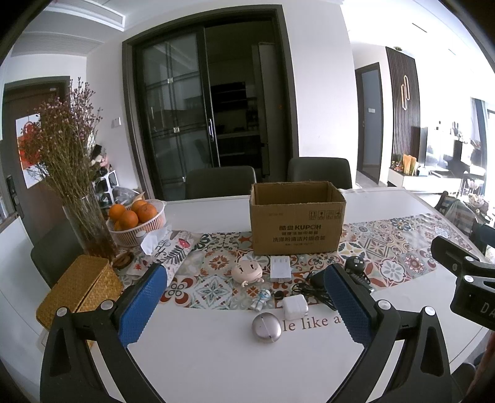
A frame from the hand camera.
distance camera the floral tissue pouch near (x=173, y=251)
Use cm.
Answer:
47.0
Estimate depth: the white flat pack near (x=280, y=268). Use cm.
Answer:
43.2
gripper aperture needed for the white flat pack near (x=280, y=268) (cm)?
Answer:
5.1
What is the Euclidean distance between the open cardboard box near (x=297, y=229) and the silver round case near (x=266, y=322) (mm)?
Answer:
233
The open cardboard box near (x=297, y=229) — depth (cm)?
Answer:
44.7
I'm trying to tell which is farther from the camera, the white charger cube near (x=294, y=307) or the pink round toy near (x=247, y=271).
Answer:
pink round toy
